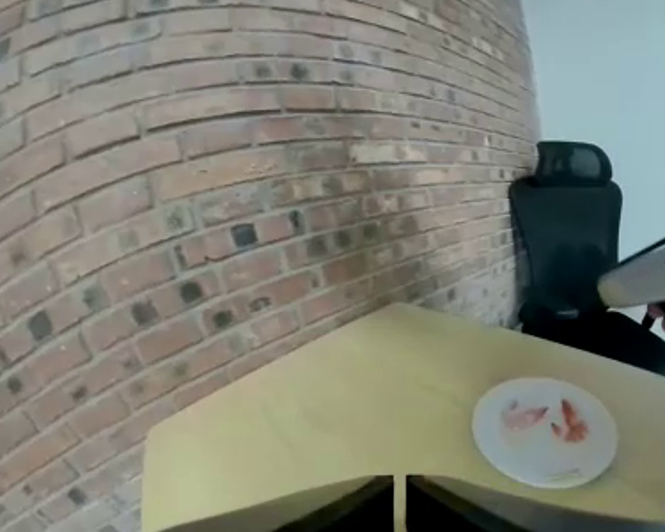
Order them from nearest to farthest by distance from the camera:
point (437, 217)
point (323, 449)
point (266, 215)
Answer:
1. point (323, 449)
2. point (266, 215)
3. point (437, 217)

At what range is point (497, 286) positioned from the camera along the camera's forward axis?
3.050ft

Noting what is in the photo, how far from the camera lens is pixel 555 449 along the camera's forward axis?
15.4cm

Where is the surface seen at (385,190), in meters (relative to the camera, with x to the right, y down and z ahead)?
(0.120, -0.182, 0.642)

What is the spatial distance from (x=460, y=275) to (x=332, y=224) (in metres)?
0.475

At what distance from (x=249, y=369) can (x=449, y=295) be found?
61.7 cm

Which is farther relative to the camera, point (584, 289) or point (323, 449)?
point (584, 289)

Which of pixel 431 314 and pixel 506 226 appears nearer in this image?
pixel 431 314

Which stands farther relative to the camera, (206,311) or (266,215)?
(266,215)

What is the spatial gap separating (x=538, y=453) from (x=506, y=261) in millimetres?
954

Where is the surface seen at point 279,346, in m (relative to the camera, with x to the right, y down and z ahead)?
(-0.113, 0.161, 0.539)

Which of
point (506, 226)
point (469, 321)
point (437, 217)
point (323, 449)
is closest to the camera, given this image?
point (323, 449)

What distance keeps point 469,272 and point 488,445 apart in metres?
0.727

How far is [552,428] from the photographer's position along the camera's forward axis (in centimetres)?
17.7

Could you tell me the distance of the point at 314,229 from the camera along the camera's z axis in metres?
0.566

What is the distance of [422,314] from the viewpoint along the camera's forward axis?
1.790ft

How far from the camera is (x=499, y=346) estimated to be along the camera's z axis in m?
0.351

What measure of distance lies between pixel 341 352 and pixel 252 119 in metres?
0.455

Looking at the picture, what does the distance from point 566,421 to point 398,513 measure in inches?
7.96

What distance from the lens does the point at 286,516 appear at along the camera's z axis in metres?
0.056

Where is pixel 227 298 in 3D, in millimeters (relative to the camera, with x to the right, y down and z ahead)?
(-191, 53, 491)

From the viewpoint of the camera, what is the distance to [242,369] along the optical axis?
504 millimetres

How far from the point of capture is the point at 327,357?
481 millimetres
